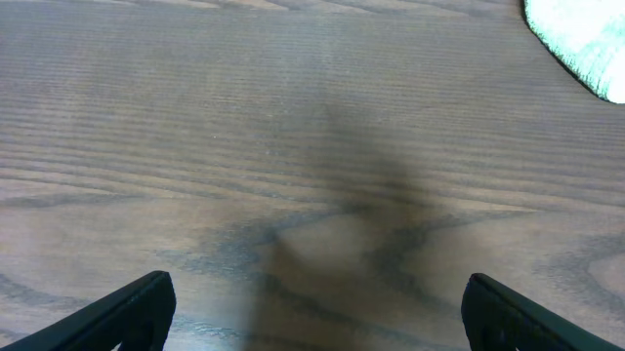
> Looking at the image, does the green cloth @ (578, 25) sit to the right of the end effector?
Yep.
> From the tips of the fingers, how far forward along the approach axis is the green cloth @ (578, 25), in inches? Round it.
9 in.
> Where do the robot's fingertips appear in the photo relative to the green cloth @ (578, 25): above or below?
Below.
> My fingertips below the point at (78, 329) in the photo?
Nope.
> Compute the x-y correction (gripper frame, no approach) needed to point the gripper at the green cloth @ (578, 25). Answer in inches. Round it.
Right: 9 in, then up: 3 in.
